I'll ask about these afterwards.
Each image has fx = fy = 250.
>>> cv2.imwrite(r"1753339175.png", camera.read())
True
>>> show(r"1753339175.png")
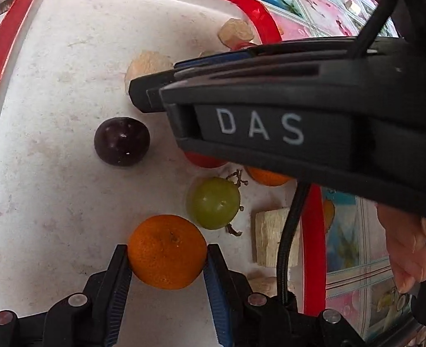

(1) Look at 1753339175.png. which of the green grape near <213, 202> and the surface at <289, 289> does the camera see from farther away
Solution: the surface at <289, 289>
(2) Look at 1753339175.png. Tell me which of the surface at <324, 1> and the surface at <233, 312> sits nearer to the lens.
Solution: the surface at <233, 312>
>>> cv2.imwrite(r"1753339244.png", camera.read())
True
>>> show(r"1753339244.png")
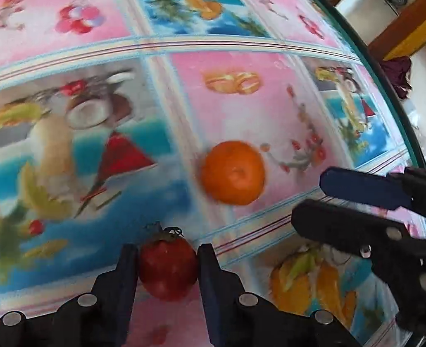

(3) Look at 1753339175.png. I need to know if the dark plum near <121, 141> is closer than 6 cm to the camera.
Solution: no
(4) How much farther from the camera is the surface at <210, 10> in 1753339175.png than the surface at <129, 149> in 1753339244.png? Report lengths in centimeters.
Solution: 6.7 cm
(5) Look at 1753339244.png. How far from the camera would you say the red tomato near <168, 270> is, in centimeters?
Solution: 10.0 cm
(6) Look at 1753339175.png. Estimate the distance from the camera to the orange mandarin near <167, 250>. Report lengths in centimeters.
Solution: 9.8 cm
